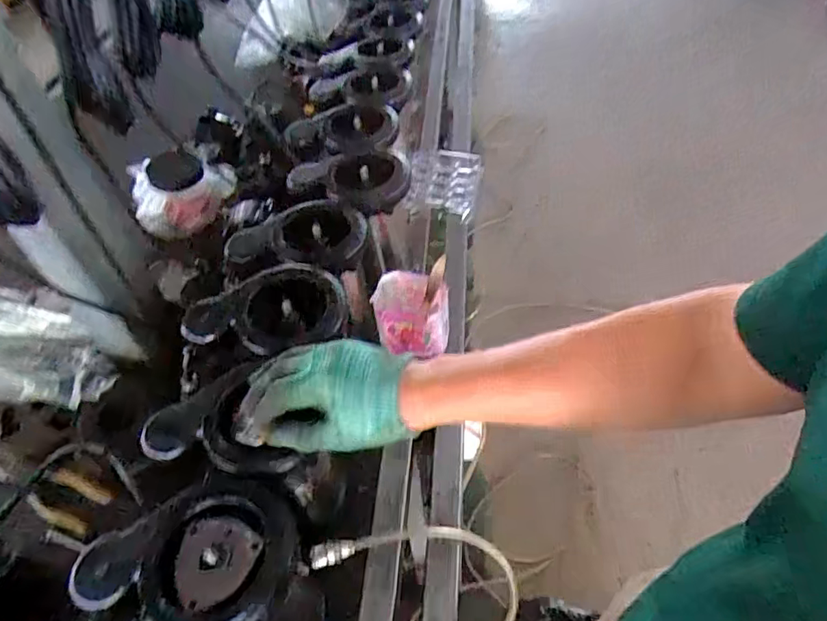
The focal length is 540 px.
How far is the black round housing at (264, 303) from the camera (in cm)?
57.8
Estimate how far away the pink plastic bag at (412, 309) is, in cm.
69.8
